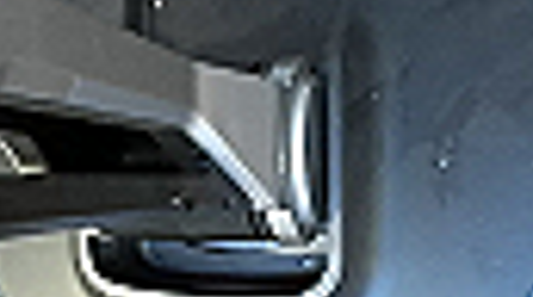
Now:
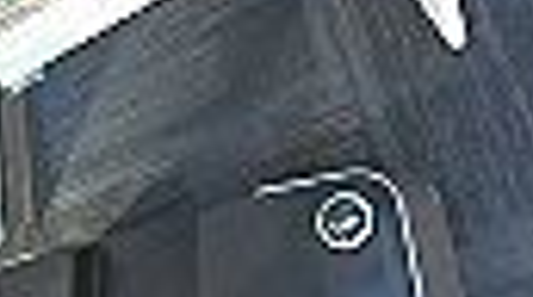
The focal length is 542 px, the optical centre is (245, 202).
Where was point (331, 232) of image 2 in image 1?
out of view
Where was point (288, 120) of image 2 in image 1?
out of view
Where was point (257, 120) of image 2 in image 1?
out of view
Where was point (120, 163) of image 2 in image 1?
out of view
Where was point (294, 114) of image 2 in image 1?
out of view
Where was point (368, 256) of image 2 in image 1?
out of view
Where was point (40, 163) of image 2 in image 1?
out of view
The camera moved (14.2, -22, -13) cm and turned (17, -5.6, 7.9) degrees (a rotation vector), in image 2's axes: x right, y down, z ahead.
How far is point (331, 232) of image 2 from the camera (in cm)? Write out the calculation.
Match in image 1: out of view, so can't triangulate
Estimated depth ≈ 53.4 cm
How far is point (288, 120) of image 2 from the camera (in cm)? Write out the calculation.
Match in image 1: out of view, so can't triangulate
Estimated depth ≈ 88.8 cm
